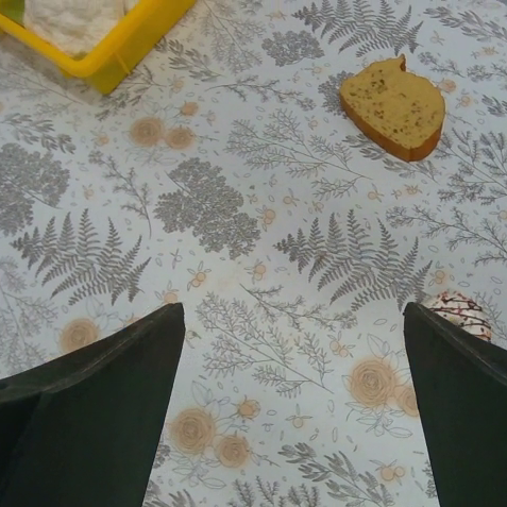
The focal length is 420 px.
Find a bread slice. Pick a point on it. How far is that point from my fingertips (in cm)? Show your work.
Where the fingertips would meet: at (293, 313), depth ≈ 14.9 cm
Bread slice: at (396, 106), depth ≈ 43.7 cm
Ahead = object depth - fingertip depth = 43.7 - 14.9 = 28.8 cm
Right of the fingertips ≈ 10.6 cm
Down from the fingertips ≈ -18.0 cm
Total distance = sqrt(ahead^2 + right^2 + down^2) = sqrt(28.8^2 + 10.6^2 + (-18.0)^2) = 35.6 cm
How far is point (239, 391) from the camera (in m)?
0.39
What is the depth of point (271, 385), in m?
0.39
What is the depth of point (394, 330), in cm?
39.7
